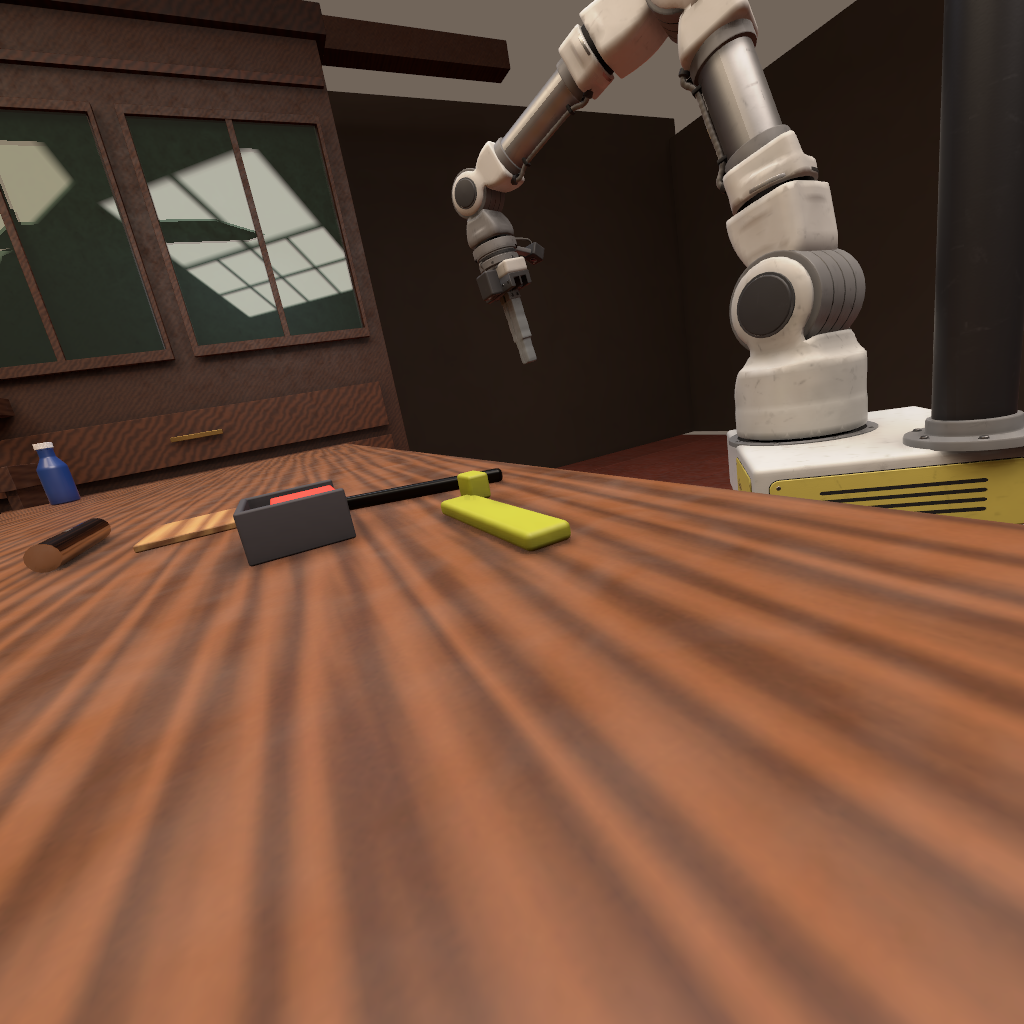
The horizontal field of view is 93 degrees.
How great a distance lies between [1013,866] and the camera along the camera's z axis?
7.9 cm

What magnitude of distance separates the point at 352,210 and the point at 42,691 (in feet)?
10.548

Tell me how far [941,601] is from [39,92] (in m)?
3.554

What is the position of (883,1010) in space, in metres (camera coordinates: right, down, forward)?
(0.050, 0.067, 0.065)

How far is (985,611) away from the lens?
0.145 m

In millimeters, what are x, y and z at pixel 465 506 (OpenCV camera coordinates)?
(-34, -4, 359)

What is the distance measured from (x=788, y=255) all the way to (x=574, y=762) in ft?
1.827

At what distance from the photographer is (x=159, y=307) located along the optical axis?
8.049 ft

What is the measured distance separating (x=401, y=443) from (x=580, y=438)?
8.854 ft

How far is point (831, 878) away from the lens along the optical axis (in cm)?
8.2

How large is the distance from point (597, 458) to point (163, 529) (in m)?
5.053

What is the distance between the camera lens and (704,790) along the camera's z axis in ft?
0.337

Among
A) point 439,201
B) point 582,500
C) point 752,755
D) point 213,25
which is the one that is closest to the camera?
point 752,755

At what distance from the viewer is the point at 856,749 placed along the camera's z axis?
10.6 centimetres

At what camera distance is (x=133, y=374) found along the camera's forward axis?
2.445 meters

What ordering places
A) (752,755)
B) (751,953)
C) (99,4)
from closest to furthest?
1. (751,953)
2. (752,755)
3. (99,4)

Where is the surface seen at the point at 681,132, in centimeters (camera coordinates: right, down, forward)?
(179.3, -401.4, 513.5)

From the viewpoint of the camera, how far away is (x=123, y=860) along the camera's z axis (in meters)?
0.112

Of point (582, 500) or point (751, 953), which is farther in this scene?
point (582, 500)

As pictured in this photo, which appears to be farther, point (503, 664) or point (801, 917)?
point (503, 664)

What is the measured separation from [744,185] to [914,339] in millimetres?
4541

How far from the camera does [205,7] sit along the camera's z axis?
233.0 cm
